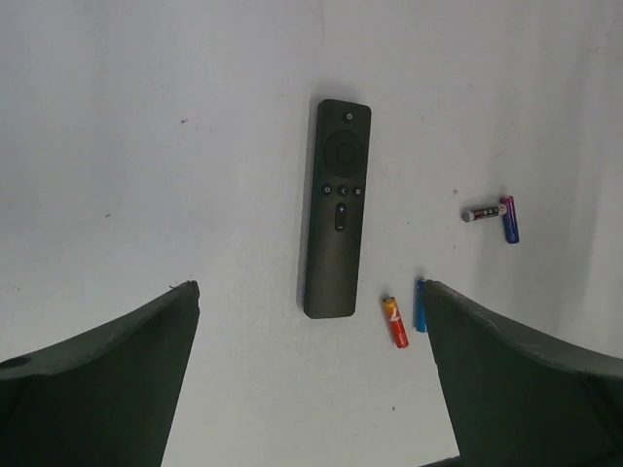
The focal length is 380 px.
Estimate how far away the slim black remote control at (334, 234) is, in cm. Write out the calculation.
Actual size ≈ 14.8 cm
Opposite edges: (328, 318), (345, 102)
Size in the image = sqrt((345 - 328)^2 + (318 - 102)^2) = 217 px
Depth = focal length * actual size / size in the image = 380 * 14.8 / 217 = 25.9 cm
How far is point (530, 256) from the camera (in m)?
0.361
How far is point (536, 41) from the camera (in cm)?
32.9
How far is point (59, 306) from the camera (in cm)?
21.3
